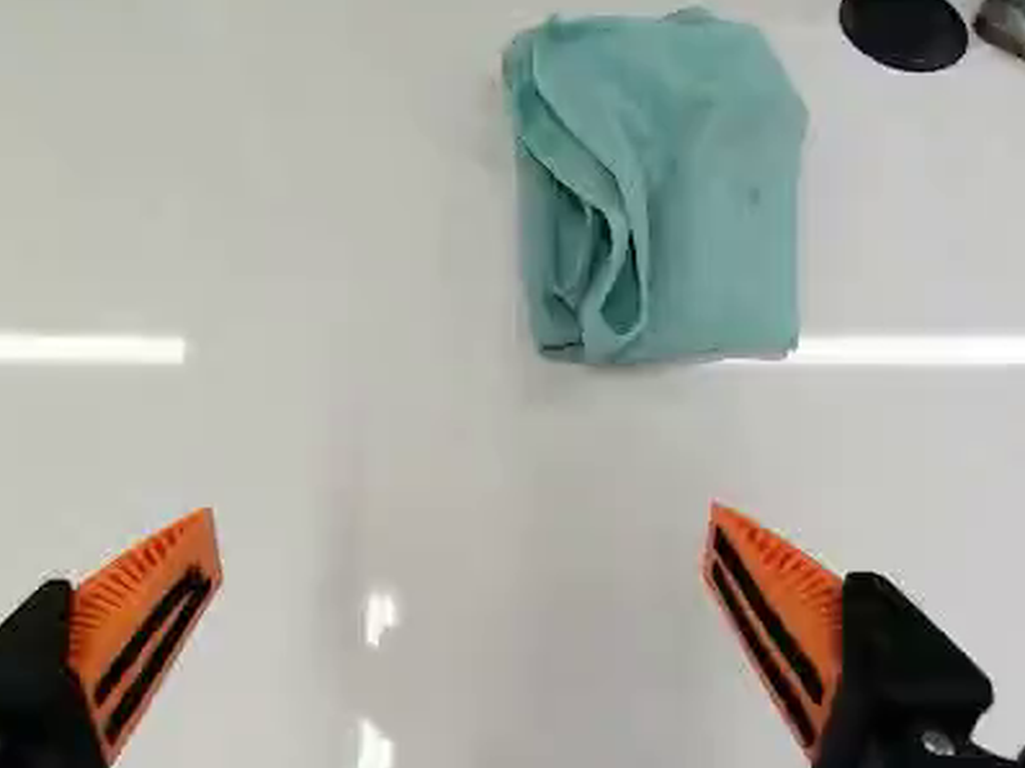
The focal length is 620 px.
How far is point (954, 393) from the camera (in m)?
0.34
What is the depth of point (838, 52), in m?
0.43
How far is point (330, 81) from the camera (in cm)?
42.0
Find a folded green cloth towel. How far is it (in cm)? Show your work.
Position in the image: (676, 197)
Endpoints: (517, 195), (800, 178)
Apparent span = √((800 − 517)² + (195 − 178)²) = 284 px
Actual span ≈ 16.7 cm
Distance from the camera = focal length × actual span / apparent span = 620 × 16.7 / 284 = 36.5 cm
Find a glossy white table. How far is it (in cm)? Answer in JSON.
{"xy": [354, 261], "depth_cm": 37.1}
